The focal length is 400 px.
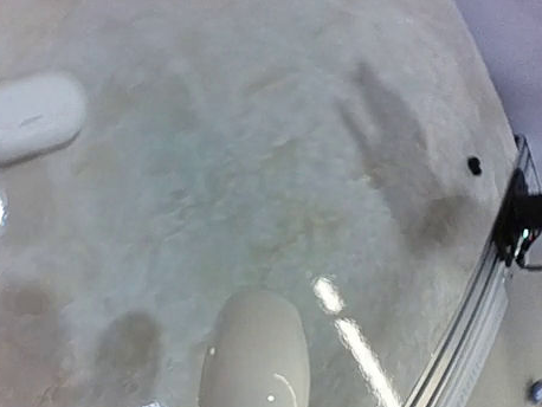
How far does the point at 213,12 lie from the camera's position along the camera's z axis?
27.5 cm

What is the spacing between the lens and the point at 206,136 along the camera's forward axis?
0.846ft

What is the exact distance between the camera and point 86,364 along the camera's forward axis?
0.190 meters

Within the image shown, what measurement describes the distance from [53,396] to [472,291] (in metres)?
0.471

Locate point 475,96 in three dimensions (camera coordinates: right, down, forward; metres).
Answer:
(0.313, -0.166, 0.552)

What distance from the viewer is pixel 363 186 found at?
0.348 meters

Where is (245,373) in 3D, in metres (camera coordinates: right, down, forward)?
(-0.005, 0.032, 0.072)

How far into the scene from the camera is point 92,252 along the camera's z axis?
0.203 metres

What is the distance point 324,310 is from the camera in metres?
0.300

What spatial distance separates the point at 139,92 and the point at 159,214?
76 mm

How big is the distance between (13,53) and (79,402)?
20.0 cm

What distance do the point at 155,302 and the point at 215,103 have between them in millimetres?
136

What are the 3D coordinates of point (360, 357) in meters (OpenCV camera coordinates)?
(0.077, 0.130, 0.319)

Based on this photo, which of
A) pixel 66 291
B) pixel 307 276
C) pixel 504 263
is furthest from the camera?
pixel 504 263

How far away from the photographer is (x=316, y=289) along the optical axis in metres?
0.298

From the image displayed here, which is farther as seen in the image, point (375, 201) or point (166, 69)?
point (375, 201)

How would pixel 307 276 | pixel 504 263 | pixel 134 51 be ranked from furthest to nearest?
pixel 504 263 → pixel 307 276 → pixel 134 51

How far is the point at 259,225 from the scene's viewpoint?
0.274 meters

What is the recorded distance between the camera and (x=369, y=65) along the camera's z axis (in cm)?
38.3

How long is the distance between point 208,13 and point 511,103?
0.660 metres

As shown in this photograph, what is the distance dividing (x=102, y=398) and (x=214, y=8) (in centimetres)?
27.3

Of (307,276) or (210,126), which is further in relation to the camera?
(307,276)

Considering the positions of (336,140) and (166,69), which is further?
(336,140)
